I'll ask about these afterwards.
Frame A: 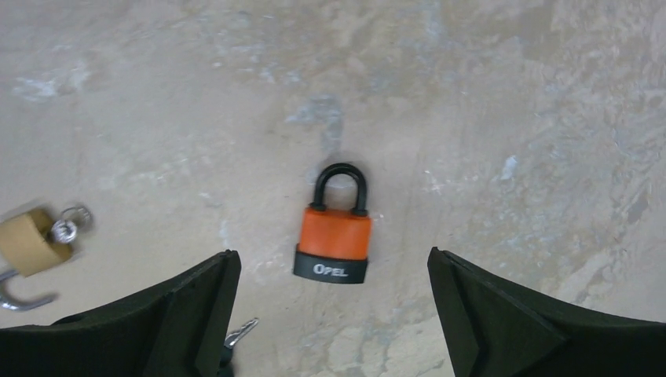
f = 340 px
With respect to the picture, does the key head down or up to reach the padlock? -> up
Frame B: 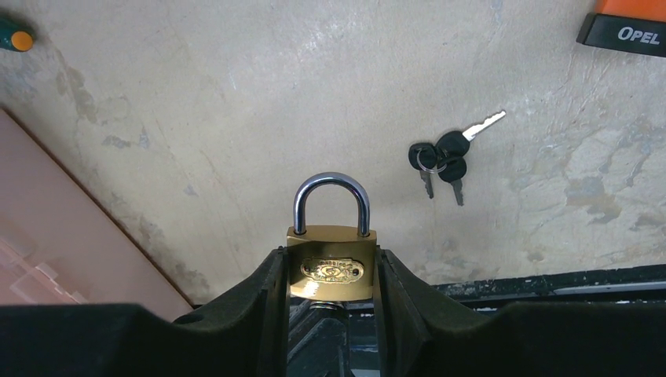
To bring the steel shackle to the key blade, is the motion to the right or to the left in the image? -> right
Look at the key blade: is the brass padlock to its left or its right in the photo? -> left
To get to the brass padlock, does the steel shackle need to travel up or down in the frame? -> down
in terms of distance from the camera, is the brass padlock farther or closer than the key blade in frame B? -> closer
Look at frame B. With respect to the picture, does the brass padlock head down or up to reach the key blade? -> up
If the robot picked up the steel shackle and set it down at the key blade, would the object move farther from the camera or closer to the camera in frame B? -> farther
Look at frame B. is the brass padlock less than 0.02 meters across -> no
